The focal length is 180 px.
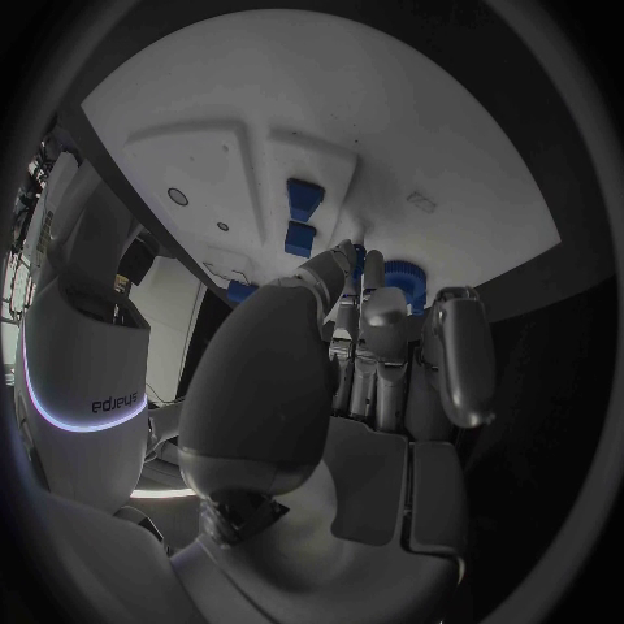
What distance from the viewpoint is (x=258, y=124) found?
0.235 ft

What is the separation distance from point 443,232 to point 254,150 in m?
0.13

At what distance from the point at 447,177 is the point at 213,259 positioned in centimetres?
25.0

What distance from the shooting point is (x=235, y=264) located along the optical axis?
0.21 metres

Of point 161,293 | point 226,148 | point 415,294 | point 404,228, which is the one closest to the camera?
point 226,148

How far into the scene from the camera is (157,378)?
1.21 metres

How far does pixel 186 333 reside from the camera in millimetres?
1323

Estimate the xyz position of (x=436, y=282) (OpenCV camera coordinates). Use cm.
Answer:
(11.6, -2.4, 14.5)

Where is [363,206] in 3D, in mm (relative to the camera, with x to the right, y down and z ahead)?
(32, -56, 105)

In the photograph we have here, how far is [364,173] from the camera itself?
0.09 metres

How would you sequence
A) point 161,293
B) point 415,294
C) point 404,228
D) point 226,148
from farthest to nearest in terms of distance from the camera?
point 161,293
point 415,294
point 404,228
point 226,148

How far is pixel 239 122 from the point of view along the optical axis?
70 millimetres

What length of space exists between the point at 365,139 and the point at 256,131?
59 mm

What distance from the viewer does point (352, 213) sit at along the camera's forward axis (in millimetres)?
114

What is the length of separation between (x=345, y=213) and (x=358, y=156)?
1.54 inches

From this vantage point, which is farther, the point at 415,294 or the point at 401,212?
the point at 415,294

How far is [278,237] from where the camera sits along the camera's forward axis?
0.15 metres

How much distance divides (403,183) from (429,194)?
0.054 feet

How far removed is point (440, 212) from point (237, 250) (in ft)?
0.69

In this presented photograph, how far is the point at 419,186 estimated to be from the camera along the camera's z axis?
0.08m

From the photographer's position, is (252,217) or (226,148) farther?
(252,217)

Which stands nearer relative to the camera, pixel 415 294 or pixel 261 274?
pixel 415 294

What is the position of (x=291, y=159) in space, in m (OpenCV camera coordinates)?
(-0.012, -0.066, 0.081)
